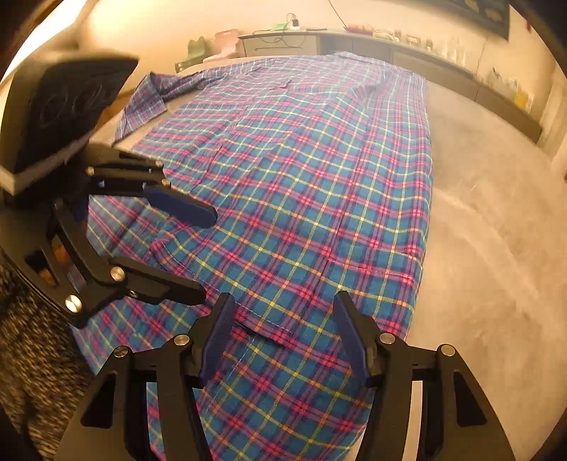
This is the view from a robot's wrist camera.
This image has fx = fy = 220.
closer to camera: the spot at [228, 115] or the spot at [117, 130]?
the spot at [228, 115]
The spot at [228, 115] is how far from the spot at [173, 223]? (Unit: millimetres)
178 mm
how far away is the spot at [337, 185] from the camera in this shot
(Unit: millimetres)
158 mm
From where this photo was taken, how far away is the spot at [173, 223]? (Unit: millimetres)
160 mm
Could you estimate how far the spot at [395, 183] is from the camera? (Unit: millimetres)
154 mm
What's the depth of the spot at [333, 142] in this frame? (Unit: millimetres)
184 mm
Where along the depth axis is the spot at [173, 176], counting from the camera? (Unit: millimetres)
200 mm
